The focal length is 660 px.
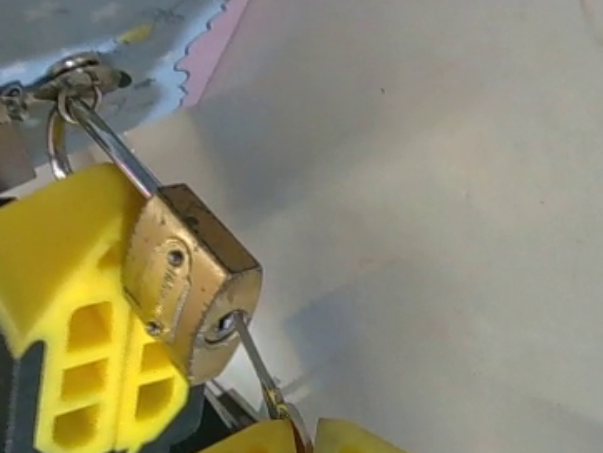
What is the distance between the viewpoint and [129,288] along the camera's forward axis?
0.404 feet

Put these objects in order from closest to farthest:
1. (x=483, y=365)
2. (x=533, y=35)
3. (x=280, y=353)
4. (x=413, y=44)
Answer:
(x=533, y=35)
(x=413, y=44)
(x=483, y=365)
(x=280, y=353)

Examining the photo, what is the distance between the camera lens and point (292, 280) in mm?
227

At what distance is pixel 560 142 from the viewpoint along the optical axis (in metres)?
0.085

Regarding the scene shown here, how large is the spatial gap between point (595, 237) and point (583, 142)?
0.014m

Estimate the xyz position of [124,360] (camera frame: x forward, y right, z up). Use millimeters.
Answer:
(136, -37, -28)

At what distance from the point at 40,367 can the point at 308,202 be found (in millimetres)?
82

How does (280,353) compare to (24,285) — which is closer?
(24,285)

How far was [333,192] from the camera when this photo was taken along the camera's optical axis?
15.8 centimetres

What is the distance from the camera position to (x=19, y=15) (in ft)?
0.344

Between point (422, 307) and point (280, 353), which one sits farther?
point (280, 353)

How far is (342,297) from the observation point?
188 millimetres

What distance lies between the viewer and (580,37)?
7.5 centimetres

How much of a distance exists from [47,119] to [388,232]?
0.084 m

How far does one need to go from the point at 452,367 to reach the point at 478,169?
5.8 cm

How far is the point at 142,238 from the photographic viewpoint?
118 mm

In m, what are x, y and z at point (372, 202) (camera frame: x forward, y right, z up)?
(0.142, 0.015, 0.005)
